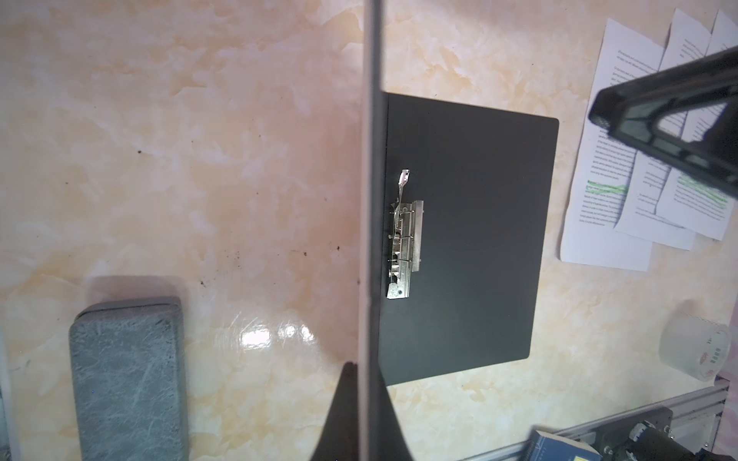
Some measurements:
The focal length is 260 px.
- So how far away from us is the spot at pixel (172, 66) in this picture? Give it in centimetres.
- About 20.7 centimetres
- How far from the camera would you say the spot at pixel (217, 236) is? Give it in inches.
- About 9.2 inches
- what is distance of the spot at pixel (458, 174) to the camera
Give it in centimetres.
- About 29.3 centimetres
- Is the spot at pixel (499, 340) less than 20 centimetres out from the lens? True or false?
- False
